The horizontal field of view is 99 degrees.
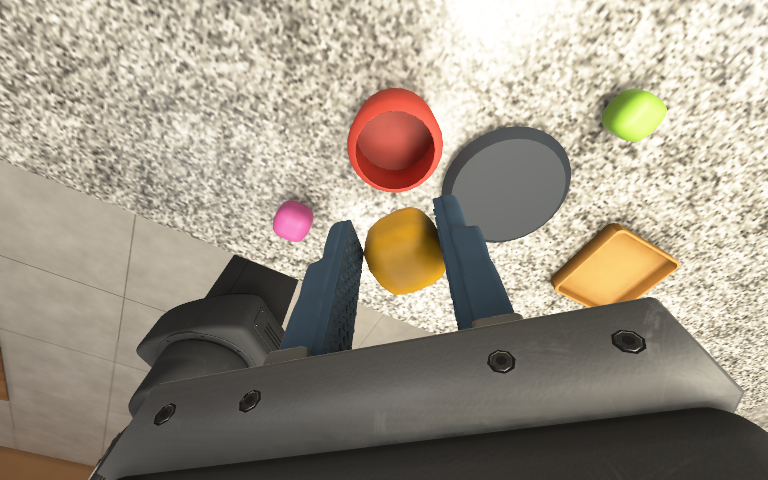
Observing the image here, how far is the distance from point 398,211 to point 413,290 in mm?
36

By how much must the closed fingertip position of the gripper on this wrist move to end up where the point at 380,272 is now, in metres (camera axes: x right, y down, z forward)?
(-0.007, 0.020, -0.014)

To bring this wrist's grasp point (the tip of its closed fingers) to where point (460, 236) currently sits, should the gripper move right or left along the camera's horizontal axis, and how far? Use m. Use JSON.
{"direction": "right", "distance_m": 0.021}

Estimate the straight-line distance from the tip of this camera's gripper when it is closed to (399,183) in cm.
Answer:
13.0

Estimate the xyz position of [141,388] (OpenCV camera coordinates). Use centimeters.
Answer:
(-35.2, 21.6, 48.2)

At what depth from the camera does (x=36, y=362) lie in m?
1.990

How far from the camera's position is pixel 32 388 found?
214.2cm

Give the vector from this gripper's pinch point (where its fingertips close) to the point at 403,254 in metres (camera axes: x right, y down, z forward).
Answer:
(0.002, 0.012, -0.019)

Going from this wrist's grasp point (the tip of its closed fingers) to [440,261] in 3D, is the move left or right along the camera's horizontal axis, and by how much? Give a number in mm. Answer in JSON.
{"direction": "right", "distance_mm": 18}

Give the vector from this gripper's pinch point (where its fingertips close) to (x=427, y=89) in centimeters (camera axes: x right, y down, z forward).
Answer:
(2.9, -11.5, 11.3)

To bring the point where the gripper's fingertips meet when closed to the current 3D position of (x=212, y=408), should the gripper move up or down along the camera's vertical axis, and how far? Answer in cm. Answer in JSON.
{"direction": "down", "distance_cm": 4.1}

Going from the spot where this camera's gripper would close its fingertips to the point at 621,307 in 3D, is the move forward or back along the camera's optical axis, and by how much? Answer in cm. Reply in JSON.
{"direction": "back", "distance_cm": 9.4}

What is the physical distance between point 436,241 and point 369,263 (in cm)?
3.0

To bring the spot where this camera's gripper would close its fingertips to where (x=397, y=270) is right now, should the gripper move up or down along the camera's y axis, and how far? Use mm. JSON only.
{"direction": "down", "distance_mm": 19}

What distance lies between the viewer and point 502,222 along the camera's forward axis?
315 millimetres

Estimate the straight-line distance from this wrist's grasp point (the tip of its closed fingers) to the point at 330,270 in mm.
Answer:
45

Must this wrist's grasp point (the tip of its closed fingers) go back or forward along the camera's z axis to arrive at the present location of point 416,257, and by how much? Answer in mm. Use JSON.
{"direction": "back", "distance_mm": 19}

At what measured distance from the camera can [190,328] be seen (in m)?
0.545

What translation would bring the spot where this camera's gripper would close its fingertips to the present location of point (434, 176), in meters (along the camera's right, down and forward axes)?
(0.041, -0.053, 0.154)

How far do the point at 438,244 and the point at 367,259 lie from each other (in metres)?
0.031
